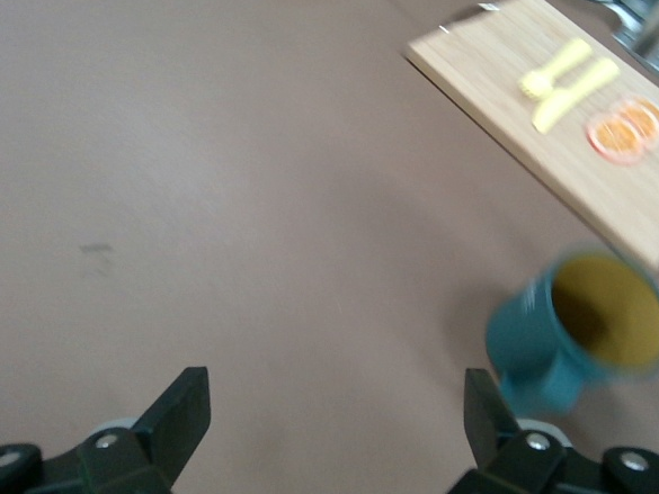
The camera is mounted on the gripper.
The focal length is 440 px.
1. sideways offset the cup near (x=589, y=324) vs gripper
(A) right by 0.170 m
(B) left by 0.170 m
A
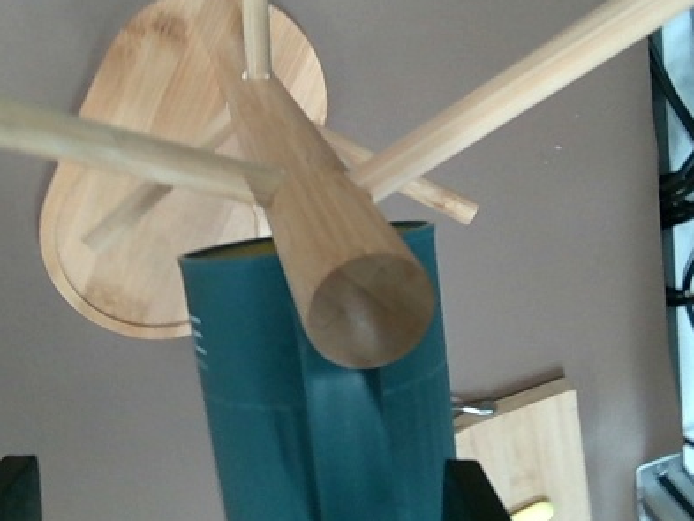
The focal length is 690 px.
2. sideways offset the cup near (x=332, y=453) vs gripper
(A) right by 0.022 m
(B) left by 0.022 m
A
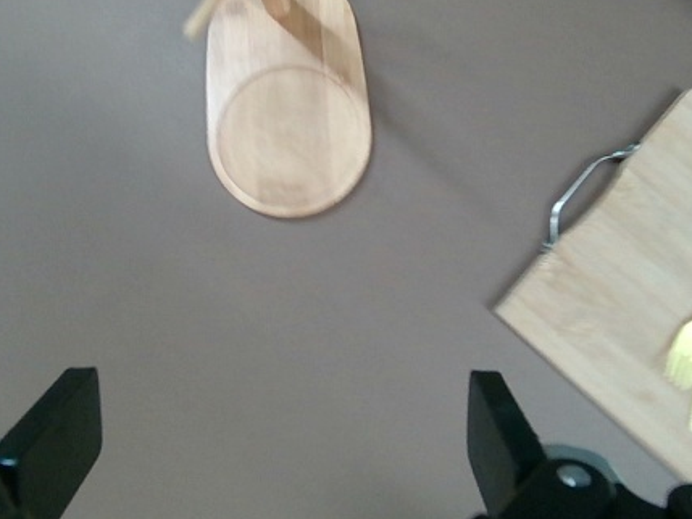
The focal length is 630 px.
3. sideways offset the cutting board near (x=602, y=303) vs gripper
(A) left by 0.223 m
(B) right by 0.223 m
B
